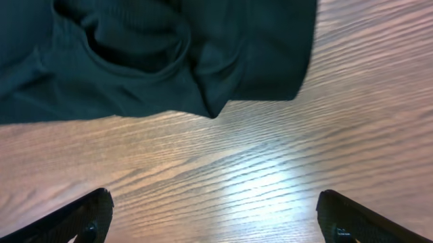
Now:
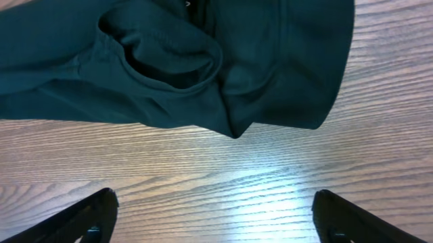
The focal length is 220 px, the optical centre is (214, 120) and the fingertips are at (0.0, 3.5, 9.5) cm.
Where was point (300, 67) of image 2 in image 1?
[266, 38]
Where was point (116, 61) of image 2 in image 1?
[79, 47]
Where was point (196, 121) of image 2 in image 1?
[171, 106]
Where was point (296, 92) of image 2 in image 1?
[265, 64]
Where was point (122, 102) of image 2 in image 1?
[91, 95]
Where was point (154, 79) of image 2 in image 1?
[122, 66]
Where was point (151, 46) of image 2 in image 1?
[112, 25]
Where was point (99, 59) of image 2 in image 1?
[61, 46]
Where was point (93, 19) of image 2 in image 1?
[45, 2]
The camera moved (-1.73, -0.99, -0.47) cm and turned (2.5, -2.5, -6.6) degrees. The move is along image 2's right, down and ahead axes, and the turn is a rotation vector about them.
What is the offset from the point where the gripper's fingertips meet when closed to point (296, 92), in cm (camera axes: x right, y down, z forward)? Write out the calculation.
In image 1: (265, 64)
Lens distortion: small
Without the rotation = (265, 64) rotated by (-2.5, 2.5, 6.6) degrees = (280, 80)
Parallax in x = 280 - 296 = -16 px
Pixels from centre = 280 - 214 = 66 px
Depth = (focal length * move right - pixels from centre * move ahead) / parallax = (220 * (-1.73) - 66 * (-0.47)) / (-16) = (-380.6 - (-31.02)) / (-16) = -349.58 / (-16) = 21.8 cm
Right of the camera = (x - centre x) * depth / focal length = (296 - 214) * 21.8 / 220 = 8.1 cm
Down from the camera = (y - centre y) * depth / focal length = (92 - 120) * 21.8 / 220 = -2.8 cm
From the fingertips = (right, down, depth) - fingertips = (8.1, -2.8, 21.8) - (0.0, 3.5, 9.5) = (8.1, -6.3, 12.3) cm
Between the fingers? no
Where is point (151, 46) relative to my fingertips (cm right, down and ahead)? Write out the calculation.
In image 1: (112, 25)
Lens distortion: small, but the shift is too small to rely on once the turn is undone
Depth by eye: about 22.6 cm
Right of the camera = (x - centre x) * depth / focal length = (151 - 214) * 22.6 / 220 = -6.5 cm
Down from the camera = (y - centre y) * depth / focal length = (46 - 120) * 22.6 / 220 = -7.6 cm
From the fingertips = (right, down, depth) - fingertips = (-6.5, -7.6, 22.6) - (0.0, 3.5, 9.5) = (-6.5, -11.1, 13.1) cm
Between the fingers? no
